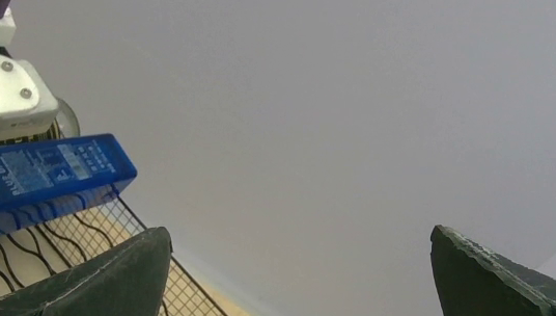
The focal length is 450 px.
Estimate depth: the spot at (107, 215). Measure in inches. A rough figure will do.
about 28in
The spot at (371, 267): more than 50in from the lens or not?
no
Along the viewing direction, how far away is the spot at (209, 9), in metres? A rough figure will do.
about 0.60m
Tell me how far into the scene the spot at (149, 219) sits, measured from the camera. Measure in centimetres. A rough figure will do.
about 74cm
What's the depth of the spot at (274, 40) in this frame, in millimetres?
about 604mm
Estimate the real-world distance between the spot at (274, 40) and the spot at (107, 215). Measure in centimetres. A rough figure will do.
about 37cm
